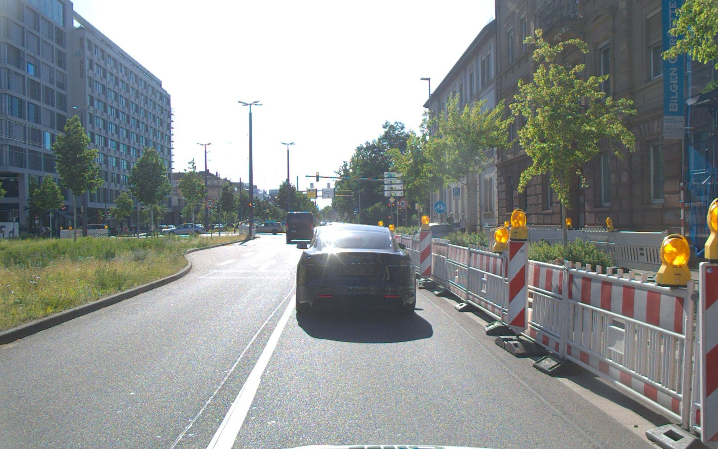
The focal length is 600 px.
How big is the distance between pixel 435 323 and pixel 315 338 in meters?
2.13

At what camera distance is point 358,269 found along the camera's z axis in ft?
29.6

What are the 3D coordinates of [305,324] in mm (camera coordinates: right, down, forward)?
(-876, 1455, 8910)

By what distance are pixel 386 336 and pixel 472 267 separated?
2.97 meters

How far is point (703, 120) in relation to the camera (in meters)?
15.9

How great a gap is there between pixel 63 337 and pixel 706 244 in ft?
41.7

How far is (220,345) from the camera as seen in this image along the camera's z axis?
7.36m

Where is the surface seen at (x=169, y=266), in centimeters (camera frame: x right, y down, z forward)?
(-550, 124, 1702)

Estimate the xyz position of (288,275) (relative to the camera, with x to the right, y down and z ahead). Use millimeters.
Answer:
(-2110, 1460, 16758)

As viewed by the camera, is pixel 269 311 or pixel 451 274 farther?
pixel 451 274

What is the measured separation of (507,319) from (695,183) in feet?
27.8

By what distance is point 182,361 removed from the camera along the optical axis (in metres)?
6.59

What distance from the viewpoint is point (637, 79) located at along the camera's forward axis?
63.3 ft

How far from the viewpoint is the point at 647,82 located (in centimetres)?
1860

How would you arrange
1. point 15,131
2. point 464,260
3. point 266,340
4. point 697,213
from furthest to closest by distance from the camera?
1. point 15,131
2. point 697,213
3. point 464,260
4. point 266,340

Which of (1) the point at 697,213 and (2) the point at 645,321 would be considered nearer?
(2) the point at 645,321

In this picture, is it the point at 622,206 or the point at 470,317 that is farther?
the point at 622,206

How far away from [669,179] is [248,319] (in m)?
13.6

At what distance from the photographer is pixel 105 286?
1252 cm

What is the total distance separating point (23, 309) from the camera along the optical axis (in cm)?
880

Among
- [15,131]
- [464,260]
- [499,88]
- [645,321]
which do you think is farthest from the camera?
[15,131]

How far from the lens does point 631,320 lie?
5.14m

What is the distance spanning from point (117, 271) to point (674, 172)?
49.6 feet
